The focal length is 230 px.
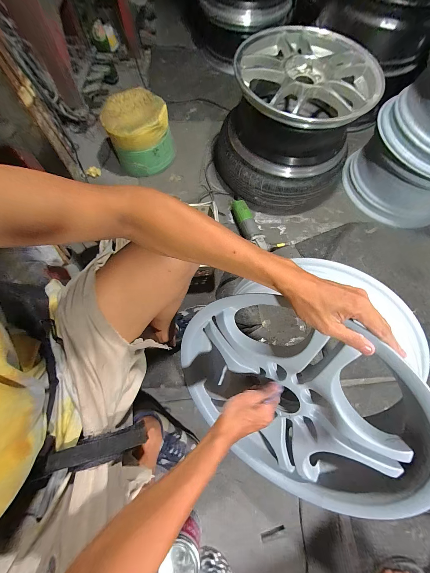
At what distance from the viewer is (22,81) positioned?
14.29 inches

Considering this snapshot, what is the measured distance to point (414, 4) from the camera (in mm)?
769

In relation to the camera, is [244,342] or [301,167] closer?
[244,342]

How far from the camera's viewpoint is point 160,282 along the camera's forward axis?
1.160 feet

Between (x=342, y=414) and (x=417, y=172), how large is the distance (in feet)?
3.258

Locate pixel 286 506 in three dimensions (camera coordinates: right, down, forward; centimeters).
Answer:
(18.9, 58.3, 60.2)

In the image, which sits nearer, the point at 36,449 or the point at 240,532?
the point at 36,449

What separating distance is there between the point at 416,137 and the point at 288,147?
0.470m

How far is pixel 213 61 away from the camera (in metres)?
1.361

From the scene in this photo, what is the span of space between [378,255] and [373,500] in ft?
2.623

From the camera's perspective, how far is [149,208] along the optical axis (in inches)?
10.71

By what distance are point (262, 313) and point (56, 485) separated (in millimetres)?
642

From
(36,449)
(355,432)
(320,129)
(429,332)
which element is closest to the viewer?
(36,449)

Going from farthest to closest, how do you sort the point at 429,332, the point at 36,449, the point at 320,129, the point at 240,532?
the point at 429,332, the point at 320,129, the point at 240,532, the point at 36,449

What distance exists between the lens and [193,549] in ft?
1.595

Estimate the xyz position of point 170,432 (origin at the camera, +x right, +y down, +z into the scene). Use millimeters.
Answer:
(-117, 383, 594)

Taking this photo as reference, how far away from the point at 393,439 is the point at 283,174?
79.3 centimetres

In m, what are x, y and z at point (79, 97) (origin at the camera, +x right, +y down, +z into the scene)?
(-0.550, -0.771, 0.923)

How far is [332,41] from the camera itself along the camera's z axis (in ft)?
2.617

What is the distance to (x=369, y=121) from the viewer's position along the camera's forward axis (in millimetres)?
1096

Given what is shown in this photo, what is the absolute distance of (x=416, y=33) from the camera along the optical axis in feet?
2.751

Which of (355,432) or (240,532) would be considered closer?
(355,432)

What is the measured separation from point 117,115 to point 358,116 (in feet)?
2.793
